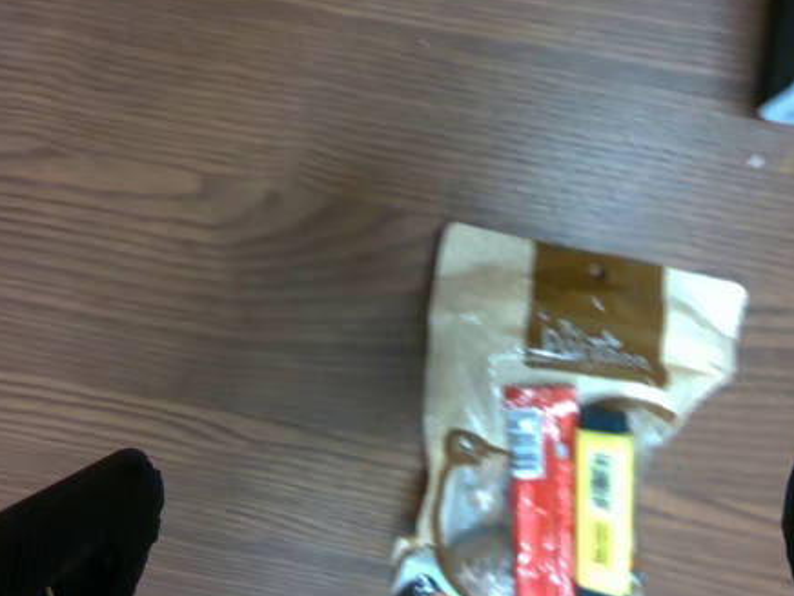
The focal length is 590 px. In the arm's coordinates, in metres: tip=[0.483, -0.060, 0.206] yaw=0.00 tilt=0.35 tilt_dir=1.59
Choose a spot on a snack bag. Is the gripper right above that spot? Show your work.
Snack bag: at (610, 327)
Spot straight below the gripper: (461, 308)
Offset right in the image ≈ 0.071 m
Offset up in the image ≈ -0.010 m
Image right, in the arm's axes = (cos(yaw), sin(yaw)) = (cos(0.00), sin(0.00)) = (1.000, 0.000)
Image up, in the arm's axes = (-sin(yaw), cos(yaw)) = (0.000, 1.000)
Move = offset right · image right + offset up · image up = 0.071 · (1.000, 0.000) + (-0.010) · (0.000, 1.000) = (0.071, -0.010) m
Goal = tip + move = (0.483, -0.060) + (0.071, -0.010) = (0.554, -0.070) m
Length of the move = √(0.071² + (-0.010)²) = 0.072 m
Lined up (within 0.02 m)? 0.072 ≥ 0.02, so no
